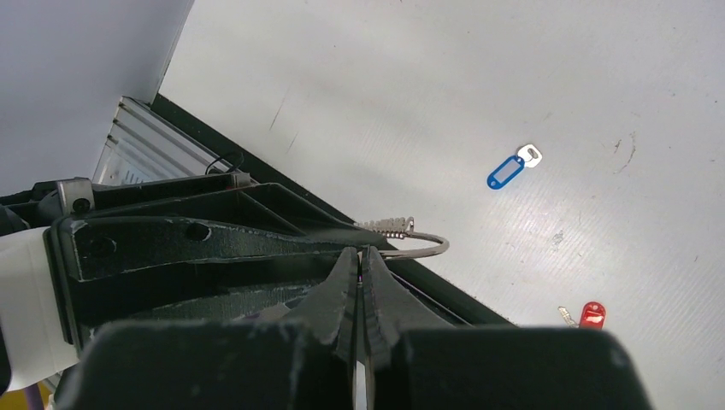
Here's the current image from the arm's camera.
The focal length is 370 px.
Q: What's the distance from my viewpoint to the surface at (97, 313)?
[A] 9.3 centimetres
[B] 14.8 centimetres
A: [B] 14.8 centimetres
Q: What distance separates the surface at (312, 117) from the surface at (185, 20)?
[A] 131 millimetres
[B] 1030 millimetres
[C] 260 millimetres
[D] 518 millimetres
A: [C] 260 millimetres
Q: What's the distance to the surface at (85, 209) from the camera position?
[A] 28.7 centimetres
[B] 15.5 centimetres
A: [B] 15.5 centimetres
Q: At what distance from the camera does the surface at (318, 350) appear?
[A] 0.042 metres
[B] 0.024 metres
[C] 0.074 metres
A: [A] 0.042 metres
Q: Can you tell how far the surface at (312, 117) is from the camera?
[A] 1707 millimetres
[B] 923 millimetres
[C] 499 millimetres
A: [C] 499 millimetres
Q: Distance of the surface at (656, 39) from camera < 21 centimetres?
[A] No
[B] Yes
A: [A] No
